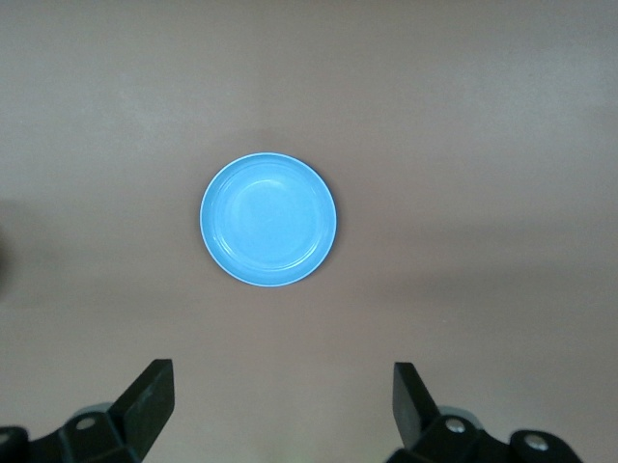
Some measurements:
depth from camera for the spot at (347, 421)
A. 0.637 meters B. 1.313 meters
A
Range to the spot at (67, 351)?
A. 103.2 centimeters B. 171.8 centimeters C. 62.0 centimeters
C
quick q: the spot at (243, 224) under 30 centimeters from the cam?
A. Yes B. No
B
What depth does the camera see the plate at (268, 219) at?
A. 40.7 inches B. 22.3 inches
B
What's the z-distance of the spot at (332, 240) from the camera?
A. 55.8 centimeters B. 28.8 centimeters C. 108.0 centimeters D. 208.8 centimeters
A
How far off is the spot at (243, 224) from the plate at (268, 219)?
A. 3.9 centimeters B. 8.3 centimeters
A
